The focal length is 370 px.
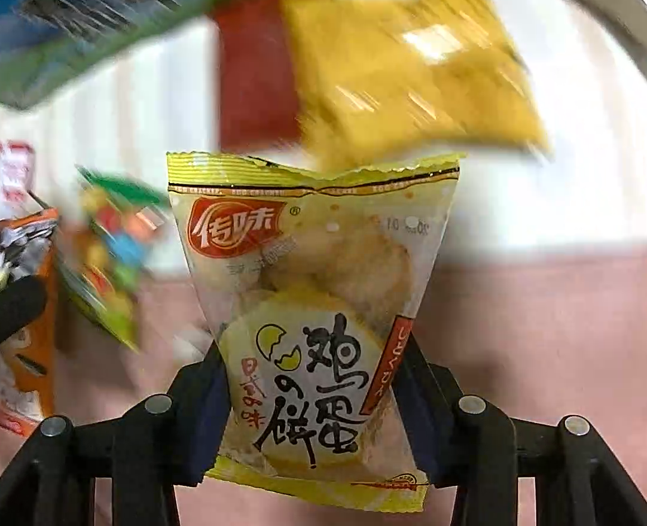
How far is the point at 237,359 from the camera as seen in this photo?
0.09 meters

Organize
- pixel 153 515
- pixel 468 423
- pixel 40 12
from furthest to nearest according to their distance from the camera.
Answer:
pixel 40 12
pixel 468 423
pixel 153 515

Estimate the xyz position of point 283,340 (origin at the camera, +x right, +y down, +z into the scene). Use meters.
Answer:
(-0.010, 0.019, 0.088)

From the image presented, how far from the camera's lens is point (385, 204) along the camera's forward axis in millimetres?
83

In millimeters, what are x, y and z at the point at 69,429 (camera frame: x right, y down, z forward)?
(-58, 40, 64)

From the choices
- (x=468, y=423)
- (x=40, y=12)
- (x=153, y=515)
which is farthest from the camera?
(x=40, y=12)

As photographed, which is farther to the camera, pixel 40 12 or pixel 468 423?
pixel 40 12

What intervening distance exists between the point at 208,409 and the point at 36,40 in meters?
0.26

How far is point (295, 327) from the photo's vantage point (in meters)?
0.09

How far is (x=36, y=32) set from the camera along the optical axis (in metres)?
0.15

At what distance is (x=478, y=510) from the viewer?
0.162 ft

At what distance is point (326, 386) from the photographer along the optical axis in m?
0.09

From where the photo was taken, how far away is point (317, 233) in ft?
0.28

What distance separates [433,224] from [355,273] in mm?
22

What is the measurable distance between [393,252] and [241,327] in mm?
41

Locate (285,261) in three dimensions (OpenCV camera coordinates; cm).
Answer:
(-0.9, 0.0, 8.6)

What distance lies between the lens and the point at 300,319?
87mm

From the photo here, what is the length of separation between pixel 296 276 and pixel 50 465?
72 mm

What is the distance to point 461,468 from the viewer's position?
0.07 m

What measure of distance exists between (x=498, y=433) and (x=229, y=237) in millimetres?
77

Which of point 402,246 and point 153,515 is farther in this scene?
point 402,246

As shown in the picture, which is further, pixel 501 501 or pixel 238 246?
pixel 238 246

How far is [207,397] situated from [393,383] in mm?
48
